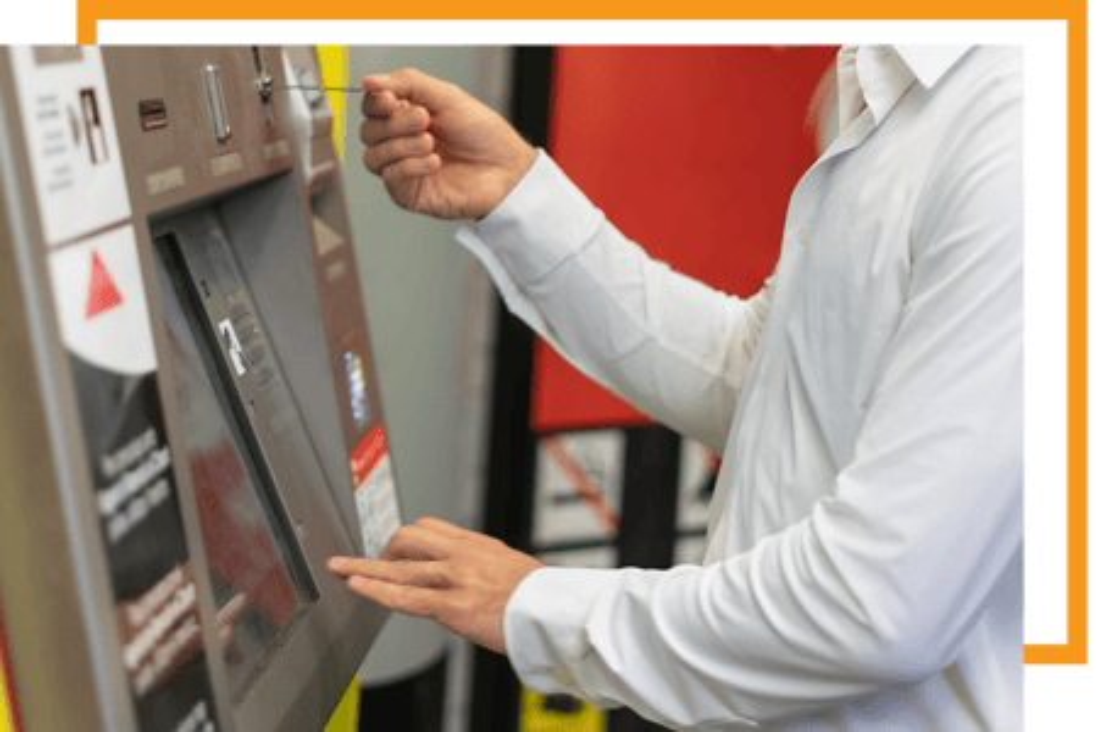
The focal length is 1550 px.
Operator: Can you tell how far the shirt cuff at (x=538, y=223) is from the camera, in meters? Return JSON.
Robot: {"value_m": 1.340}
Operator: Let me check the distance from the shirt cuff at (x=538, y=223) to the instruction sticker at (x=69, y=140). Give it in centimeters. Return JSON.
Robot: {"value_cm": 51.7}
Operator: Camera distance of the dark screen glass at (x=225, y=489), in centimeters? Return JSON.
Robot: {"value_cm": 113.2}
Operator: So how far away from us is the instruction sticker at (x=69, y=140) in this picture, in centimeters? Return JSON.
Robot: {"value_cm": 89.8}
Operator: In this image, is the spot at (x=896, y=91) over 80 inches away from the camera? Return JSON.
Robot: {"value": false}
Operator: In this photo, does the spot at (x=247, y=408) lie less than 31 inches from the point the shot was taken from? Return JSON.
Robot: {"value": false}
